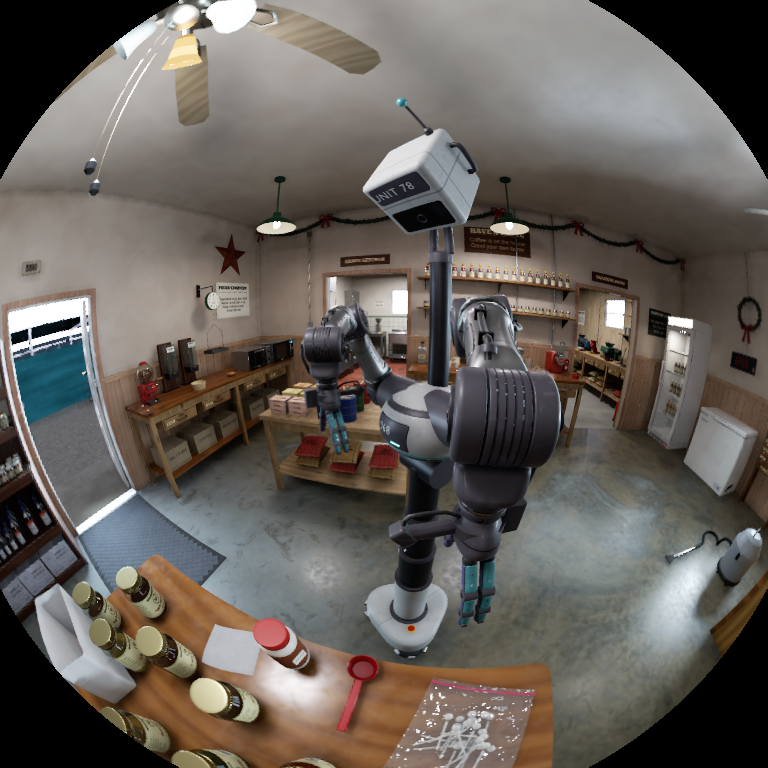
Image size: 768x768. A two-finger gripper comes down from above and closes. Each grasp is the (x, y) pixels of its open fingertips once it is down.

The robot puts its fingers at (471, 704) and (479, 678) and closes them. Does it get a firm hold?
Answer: Yes

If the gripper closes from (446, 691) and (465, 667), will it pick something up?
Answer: No

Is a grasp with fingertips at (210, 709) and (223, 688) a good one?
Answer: No

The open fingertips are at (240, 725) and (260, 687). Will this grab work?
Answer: No

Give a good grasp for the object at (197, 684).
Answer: [[214, 720], [222, 678]]

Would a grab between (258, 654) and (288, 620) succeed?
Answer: Yes

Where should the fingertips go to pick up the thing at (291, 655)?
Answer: [[259, 653], [296, 627]]

